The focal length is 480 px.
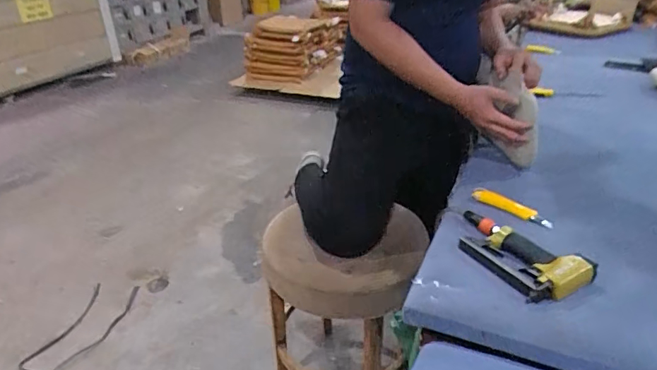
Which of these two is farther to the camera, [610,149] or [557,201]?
[610,149]

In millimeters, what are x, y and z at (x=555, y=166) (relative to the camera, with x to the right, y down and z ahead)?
(540, -44, 1130)

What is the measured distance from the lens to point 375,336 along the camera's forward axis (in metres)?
1.310

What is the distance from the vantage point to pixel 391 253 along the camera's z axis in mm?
1246

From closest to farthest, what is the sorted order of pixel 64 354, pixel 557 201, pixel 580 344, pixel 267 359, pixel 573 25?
pixel 580 344, pixel 557 201, pixel 267 359, pixel 64 354, pixel 573 25

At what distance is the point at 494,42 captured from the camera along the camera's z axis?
4.212 ft

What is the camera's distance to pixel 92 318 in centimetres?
201.7

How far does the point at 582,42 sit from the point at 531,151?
49.72 inches

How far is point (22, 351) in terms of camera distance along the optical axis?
198.4 cm

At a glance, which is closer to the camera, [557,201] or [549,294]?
[549,294]

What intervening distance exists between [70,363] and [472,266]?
1.708m

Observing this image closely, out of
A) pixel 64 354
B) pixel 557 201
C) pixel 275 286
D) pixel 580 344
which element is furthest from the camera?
pixel 64 354

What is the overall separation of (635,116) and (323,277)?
1046 millimetres

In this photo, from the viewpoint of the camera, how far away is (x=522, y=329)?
0.733m

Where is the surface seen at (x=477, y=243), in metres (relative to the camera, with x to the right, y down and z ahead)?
(0.274, 0.108, 0.872)

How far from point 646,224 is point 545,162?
284 millimetres

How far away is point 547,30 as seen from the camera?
84.14 inches

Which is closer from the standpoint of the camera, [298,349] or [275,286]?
[275,286]

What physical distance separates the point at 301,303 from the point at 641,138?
1.012m

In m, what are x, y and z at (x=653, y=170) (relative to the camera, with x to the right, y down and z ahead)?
(0.760, -0.034, 1.111)

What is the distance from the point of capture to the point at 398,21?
1.069 meters

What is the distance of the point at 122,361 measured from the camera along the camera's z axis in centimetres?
179.5

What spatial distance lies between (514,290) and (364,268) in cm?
44.2
